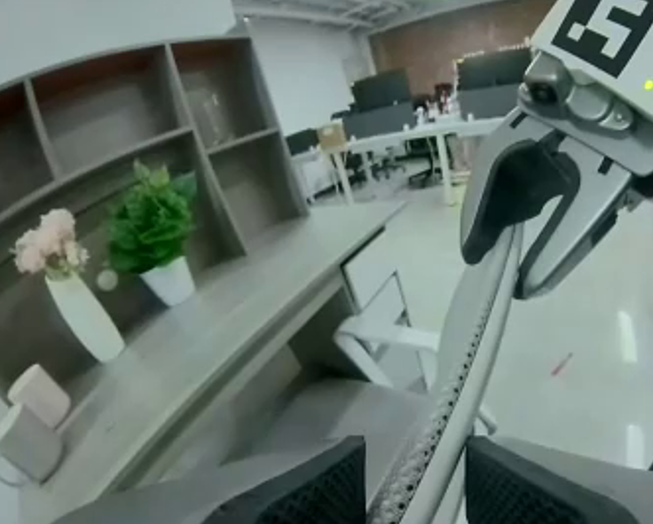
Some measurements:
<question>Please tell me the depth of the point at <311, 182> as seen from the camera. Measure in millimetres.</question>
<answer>Approx. 4392 mm</answer>
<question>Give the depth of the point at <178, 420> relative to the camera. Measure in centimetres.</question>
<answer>Approx. 38.1 cm</answer>
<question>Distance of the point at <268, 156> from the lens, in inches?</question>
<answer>Approx. 37.4 in</answer>
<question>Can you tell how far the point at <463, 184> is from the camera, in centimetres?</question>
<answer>Approx. 264.6 cm</answer>
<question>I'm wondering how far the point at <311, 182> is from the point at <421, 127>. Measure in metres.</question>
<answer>Approx. 2.102 m</answer>
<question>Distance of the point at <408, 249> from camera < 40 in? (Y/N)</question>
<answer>N</answer>
